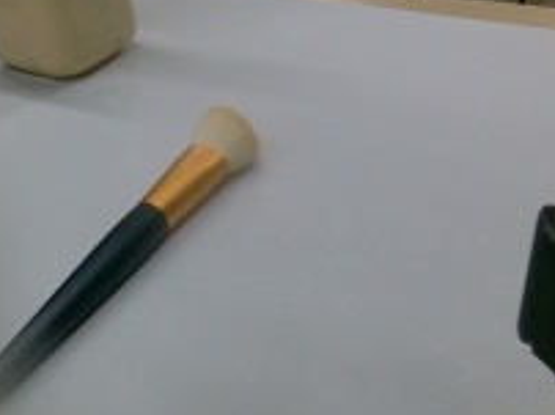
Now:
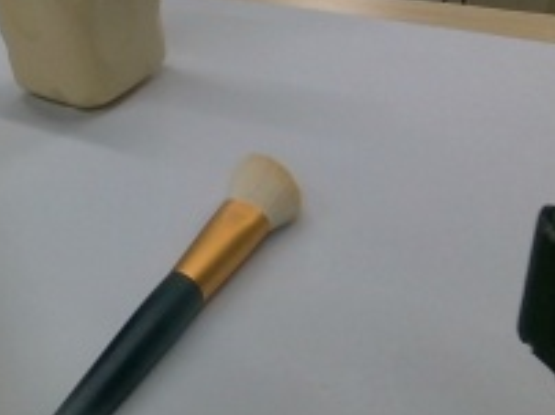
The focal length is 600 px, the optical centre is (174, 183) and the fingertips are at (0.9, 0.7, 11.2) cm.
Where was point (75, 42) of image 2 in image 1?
[50, 12]
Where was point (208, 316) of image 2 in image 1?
[173, 244]
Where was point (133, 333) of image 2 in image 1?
[102, 256]
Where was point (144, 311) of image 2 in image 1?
[113, 236]
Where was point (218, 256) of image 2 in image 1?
[183, 191]
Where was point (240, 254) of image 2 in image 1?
[203, 190]
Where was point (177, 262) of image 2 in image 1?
[146, 194]
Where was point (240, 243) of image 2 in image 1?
[203, 180]
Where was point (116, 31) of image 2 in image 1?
[89, 3]
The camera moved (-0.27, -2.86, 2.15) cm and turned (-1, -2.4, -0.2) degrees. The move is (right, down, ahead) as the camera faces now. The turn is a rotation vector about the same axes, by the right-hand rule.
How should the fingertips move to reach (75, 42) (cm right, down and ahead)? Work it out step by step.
In image 1: (50, 12)
Lens distortion: small
With the camera's turn undone = (50, 12) rotated by (1, 2.4, 0.2) degrees = (76, 2)
Parallax in y = 2 - 42 = -40 px
Pixels from centre = 2 - 183 = -181 px
Depth = (focal length · move down - pixels from centre · move ahead) / parallax = (600 · (-2.86) - (-181) · 2.15) / (-40) = (-1716 - (-389.15)) / (-40) = -1326.85 / (-40) = 33.2 cm
Right of the camera = (x - centre x) · depth / focal length = (75 - 174) · 33.2 / 600 = -5.5 cm
Down from the camera = (y - centre y) · depth / focal length = (42 - 183) · 33.2 / 600 = -7.8 cm
Offset = (right, down, depth) - fingertips = (-5.5, -7.8, 33.2) - (0.9, 0.7, 11.2) = (-6.4, -8.5, 22.0) cm
Between the fingers? no
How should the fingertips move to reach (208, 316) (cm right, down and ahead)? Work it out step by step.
In image 1: (173, 244)
Lens distortion: small
With the camera's turn undone = (173, 244) rotated by (1, 2.4, 0.2) degrees = (198, 234)
Parallax in y = 234 - 316 = -82 px
Pixels from centre = 234 - 183 = 51 px
Depth = (focal length · move down - pixels from centre · move ahead) / parallax = (600 · (-2.86) - 51 · 2.15) / (-82) = (-1716 - 109.65) / (-82) = -1825.65 / (-82) = 22.3 cm
Right of the camera = (x - centre x) · depth / focal length = (208 - 174) · 22.3 / 600 = 1.3 cm
Down from the camera = (y - centre y) · depth / focal length = (316 - 183) · 22.3 / 600 = 4.9 cm
Offset = (right, down, depth) - fingertips = (1.3, 4.9, 22.3) - (0.9, 0.7, 11.2) = (0.4, 4.2, 11.1) cm
Between the fingers? no
